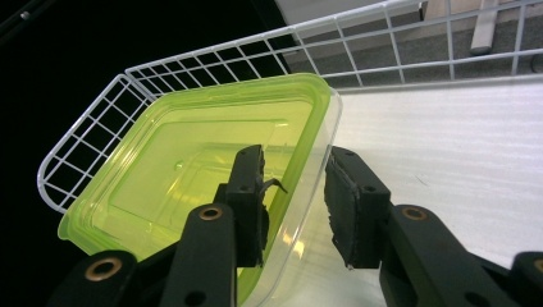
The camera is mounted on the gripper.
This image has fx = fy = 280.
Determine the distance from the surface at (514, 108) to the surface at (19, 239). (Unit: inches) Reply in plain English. A string stretched from the surface at (514, 108) to the surface at (19, 239) would measure 50.1 inches.
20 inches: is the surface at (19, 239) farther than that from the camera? Yes
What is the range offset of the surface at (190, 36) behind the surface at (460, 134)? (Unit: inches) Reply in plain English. Relative to the surface at (460, 134), the surface at (190, 36) is further back by 44.0 inches.
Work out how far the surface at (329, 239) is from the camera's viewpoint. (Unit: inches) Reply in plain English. Measured from the camera, the surface at (329, 239) is 5.1 inches away.
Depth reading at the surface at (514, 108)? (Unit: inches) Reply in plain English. The estimated depth of the surface at (514, 108) from the camera is 4.9 inches.
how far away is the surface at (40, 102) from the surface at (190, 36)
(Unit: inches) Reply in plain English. A straight line from the surface at (190, 36) to the surface at (40, 102) would be 24.9 inches long.
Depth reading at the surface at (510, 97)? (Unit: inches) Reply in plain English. The depth at the surface at (510, 97) is 5.0 inches.
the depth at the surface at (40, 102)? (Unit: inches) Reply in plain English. The distance between the lens and the surface at (40, 102) is 35.7 inches.
